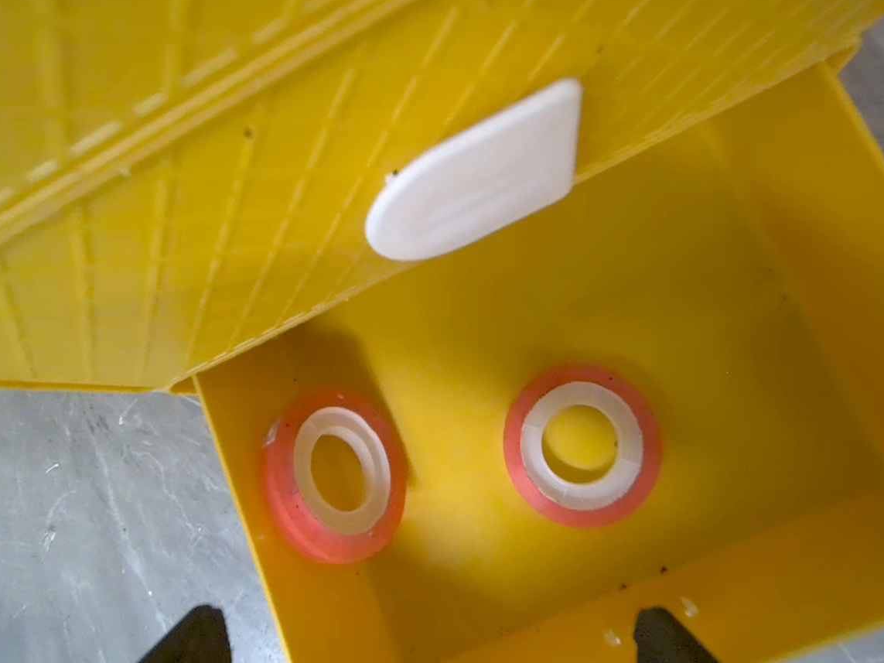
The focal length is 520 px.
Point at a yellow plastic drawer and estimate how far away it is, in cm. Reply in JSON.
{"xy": [870, 484], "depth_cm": 16.6}
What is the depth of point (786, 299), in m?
0.177
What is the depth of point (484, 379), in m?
0.194
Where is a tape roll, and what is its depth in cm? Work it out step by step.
Location: (592, 504)
Edges: (504, 446), (661, 446)
Size in the image = 661 - 504 = 157 px
True size ~ 5.2 cm
Distance = focal length * true size / size in the image = 520 * 5.2 / 157 = 17.2 cm
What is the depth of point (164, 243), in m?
0.076
